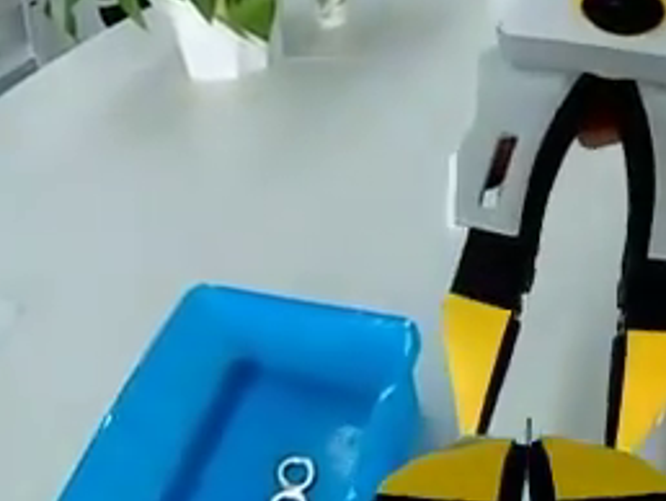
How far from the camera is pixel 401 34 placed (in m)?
0.679

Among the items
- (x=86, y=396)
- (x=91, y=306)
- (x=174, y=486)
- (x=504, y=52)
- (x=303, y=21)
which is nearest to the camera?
(x=504, y=52)

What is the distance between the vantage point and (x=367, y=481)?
0.189 meters

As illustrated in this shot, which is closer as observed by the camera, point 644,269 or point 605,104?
point 644,269

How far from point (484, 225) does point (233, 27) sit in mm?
483

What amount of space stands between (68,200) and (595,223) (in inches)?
18.47

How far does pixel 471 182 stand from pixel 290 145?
0.333m

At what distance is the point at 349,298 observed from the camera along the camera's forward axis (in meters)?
0.324

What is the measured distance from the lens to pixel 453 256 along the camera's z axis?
0.331 m

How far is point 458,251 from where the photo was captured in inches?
13.17

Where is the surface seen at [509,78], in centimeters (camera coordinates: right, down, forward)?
(5.8, -5.8, 17.0)

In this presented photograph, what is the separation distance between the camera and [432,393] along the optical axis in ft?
0.849

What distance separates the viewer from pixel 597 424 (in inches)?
8.68

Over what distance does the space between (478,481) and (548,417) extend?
6.34 inches

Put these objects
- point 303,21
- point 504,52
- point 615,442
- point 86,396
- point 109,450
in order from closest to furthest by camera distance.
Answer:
point 615,442
point 504,52
point 109,450
point 86,396
point 303,21

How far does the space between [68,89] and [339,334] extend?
2.485 ft

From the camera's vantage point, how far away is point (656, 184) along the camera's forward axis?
146 millimetres

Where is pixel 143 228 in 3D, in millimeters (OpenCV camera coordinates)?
(-157, -14, 426)

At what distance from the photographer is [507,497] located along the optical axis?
8.9cm

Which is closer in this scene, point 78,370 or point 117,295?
point 78,370

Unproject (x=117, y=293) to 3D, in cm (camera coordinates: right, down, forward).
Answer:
(-15.7, 3.2, 37.0)

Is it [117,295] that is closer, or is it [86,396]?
[86,396]

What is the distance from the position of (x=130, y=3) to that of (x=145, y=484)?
53.4cm
